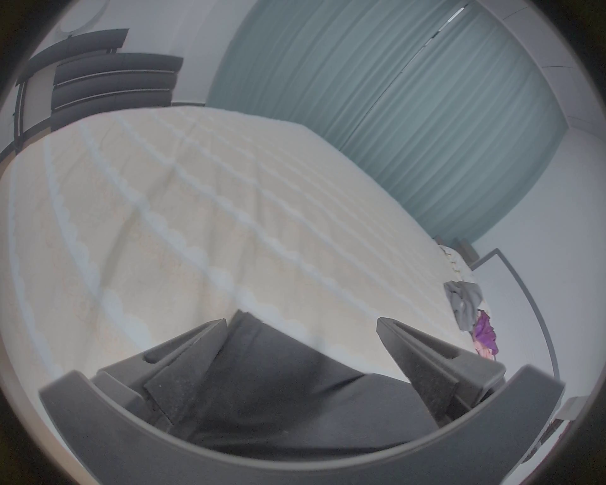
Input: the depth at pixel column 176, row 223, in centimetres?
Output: That's 14 cm.
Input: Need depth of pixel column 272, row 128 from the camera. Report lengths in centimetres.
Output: It's 55 cm away.
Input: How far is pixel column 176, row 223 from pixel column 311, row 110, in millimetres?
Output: Somewhere around 1552 mm.
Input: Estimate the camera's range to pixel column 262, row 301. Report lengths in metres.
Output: Somewhere near 0.14 m.
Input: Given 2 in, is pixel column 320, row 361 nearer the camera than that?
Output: no
